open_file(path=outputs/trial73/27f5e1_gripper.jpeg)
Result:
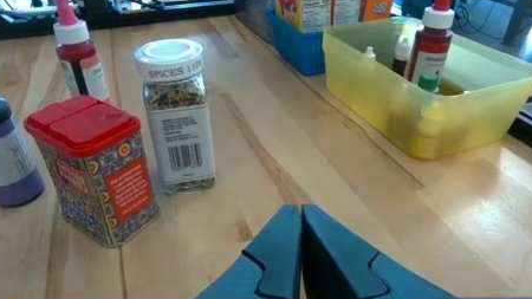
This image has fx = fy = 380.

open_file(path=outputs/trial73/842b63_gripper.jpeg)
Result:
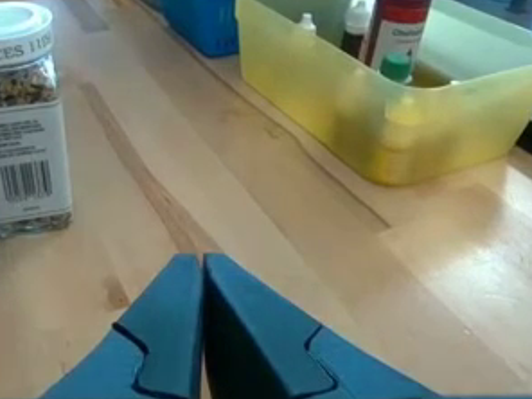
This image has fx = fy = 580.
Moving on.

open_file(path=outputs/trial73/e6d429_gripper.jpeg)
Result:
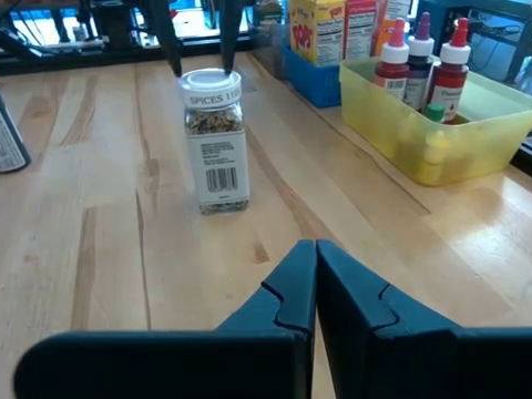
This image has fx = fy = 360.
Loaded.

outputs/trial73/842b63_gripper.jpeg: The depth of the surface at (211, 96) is 42.4 cm.
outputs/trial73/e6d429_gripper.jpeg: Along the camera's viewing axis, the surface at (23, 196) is 33.5 cm out.
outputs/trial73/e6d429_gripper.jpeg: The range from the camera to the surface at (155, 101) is 50.1 cm.
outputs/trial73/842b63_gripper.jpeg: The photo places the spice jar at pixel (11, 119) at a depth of 24.3 cm.
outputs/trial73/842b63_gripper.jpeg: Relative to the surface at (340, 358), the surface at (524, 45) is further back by 31.4 cm.
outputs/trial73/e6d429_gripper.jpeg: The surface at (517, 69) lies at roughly 256.8 cm from the camera.
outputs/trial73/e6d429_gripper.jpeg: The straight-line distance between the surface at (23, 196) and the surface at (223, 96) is 21.7 cm.
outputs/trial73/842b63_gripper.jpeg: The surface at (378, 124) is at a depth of 33.3 cm.
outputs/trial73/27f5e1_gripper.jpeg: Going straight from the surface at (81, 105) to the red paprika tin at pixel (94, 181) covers 5.6 cm.
